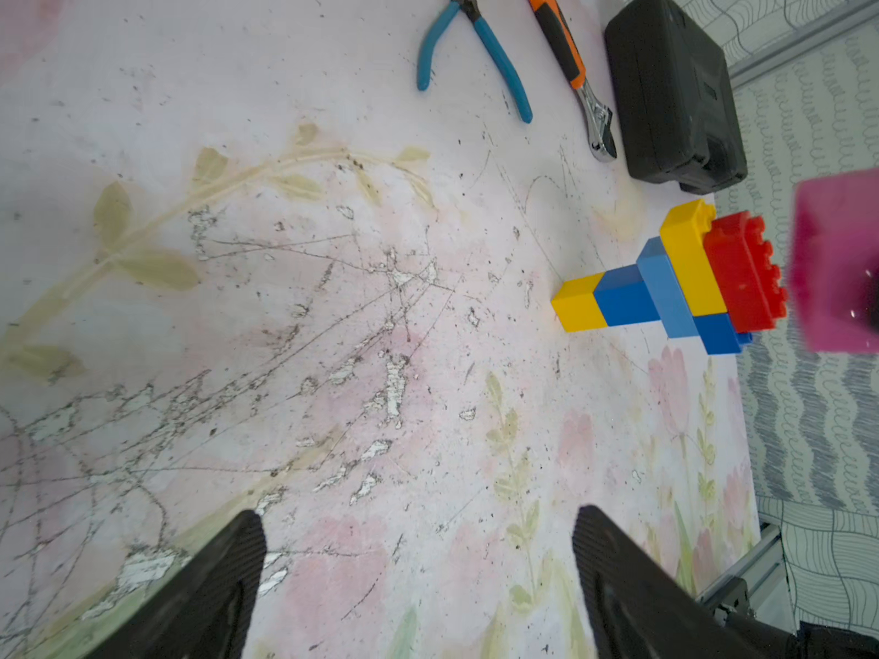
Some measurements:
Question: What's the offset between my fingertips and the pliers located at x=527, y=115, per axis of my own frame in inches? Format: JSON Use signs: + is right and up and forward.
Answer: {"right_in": 3.7, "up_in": 3.6, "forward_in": 11.8}

